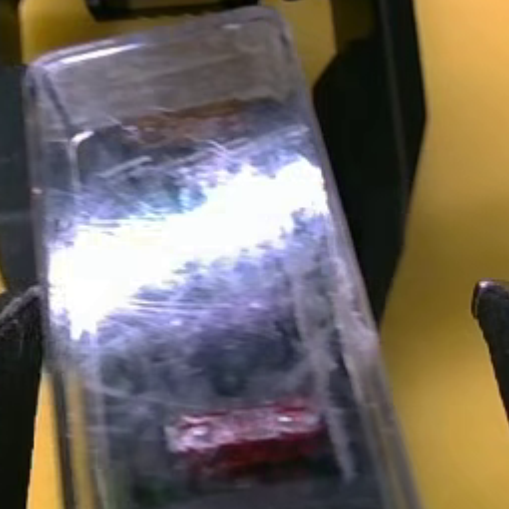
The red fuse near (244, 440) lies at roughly 10 centimetres from the camera.
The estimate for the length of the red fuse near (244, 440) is 2 centimetres.
